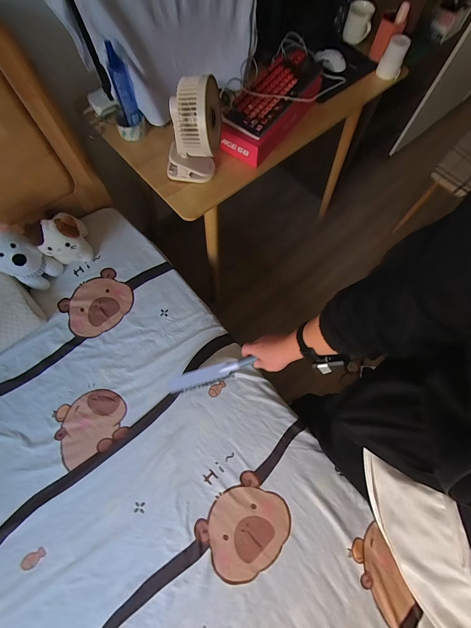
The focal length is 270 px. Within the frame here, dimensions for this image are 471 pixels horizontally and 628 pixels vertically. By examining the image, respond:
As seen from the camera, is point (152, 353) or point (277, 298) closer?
point (152, 353)

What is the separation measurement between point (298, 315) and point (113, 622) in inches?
48.41

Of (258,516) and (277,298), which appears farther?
(277,298)

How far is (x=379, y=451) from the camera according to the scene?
1.221 feet

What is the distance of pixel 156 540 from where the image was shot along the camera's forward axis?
0.681 meters

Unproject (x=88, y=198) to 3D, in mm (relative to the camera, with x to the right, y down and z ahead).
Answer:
(-491, -384, 912)

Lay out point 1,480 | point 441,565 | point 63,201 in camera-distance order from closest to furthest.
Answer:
point 441,565 → point 1,480 → point 63,201

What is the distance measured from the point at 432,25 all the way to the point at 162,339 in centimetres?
166.3

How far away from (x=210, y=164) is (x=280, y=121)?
23.4cm

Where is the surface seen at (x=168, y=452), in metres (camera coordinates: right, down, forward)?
(-0.182, 0.379, 0.746)

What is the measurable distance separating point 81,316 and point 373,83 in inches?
47.95

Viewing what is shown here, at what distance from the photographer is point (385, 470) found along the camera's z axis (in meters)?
0.353

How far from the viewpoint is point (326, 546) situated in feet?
2.208

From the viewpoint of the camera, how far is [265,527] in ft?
2.260

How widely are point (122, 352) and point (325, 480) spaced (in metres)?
0.678

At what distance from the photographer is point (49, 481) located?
0.712 metres

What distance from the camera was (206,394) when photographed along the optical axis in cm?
79.6

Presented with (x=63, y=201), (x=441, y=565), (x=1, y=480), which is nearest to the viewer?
(x=441, y=565)

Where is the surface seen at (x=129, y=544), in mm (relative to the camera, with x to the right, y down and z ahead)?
(-262, 571, 676)

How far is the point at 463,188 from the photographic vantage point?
1.091 meters

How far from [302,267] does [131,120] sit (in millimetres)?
913

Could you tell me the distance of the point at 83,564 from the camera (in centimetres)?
65.9
